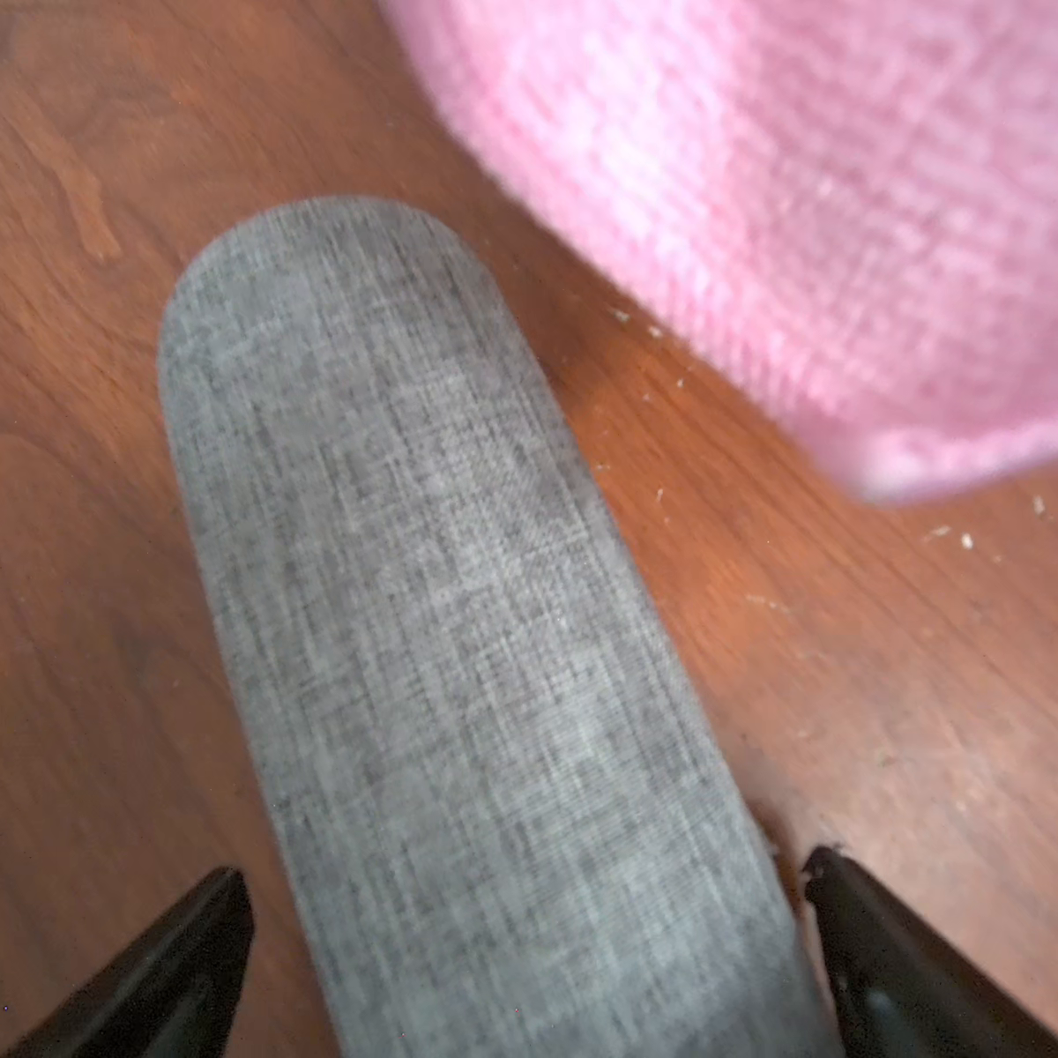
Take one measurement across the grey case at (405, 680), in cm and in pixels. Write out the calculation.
Real size ≈ 6.2 cm
Edges: (245, 731), (651, 603)
Size in the image = √((651 − 245)² + (731 − 603)²) = 426 px
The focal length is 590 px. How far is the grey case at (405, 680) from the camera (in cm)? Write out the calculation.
Distance from the camera = focal length × real size ÷ size in the image = 590 × 6.2 ÷ 426 = 8.6 cm
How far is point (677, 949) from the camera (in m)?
0.076
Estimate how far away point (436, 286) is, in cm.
10.0
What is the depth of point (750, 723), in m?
0.108
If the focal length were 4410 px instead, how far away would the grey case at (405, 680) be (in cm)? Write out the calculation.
Distance from the camera = focal length × real size ÷ size in the image = 4410 × 6.2 ÷ 426 = 64.2 cm
